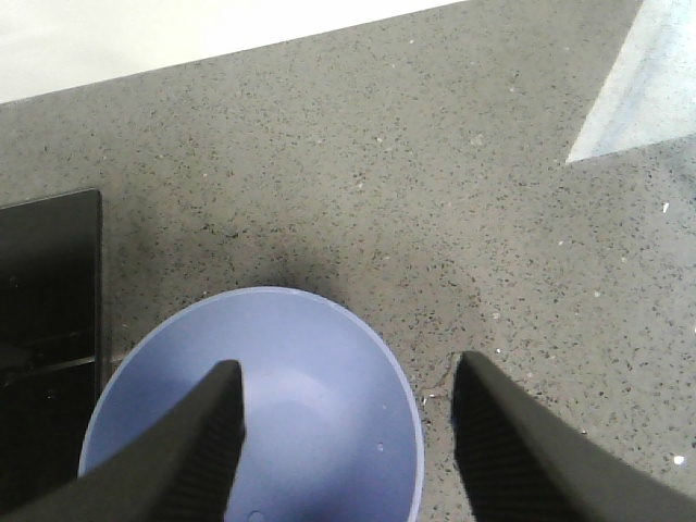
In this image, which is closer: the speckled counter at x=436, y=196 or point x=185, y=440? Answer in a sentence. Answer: Point x=185, y=440 is closer to the camera.
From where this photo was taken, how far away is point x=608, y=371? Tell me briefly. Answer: Close to 30.7 centimetres.
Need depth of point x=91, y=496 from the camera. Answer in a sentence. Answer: I'd estimate 6.7 centimetres.
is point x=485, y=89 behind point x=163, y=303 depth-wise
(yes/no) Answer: yes
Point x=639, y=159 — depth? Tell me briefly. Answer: Somewhere near 36.8 centimetres.
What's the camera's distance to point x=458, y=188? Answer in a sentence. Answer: It's 37.0 centimetres away.
